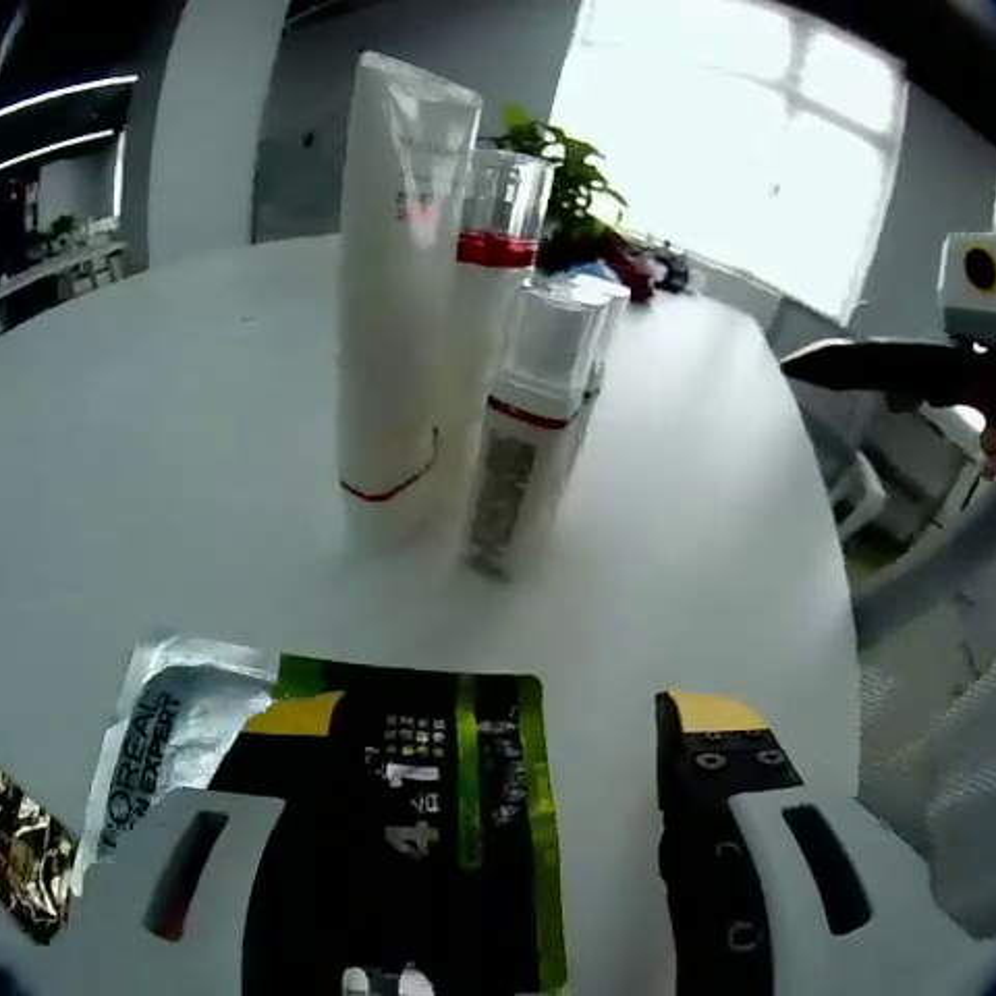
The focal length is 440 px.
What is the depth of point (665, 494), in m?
0.267
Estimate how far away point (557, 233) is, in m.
0.800
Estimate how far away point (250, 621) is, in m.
0.147
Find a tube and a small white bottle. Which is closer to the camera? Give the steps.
Tube: pixel (413, 239), depth ≈ 10.9 cm
Small white bottle: pixel (534, 403), depth ≈ 13.1 cm
Comparison: 10.9 < 13.1
Closer: tube
